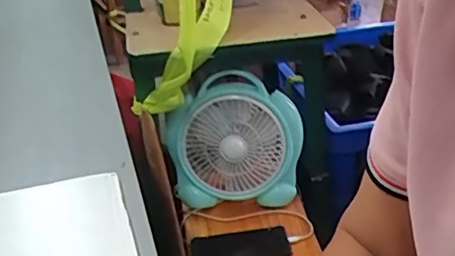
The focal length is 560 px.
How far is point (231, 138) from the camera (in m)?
0.99
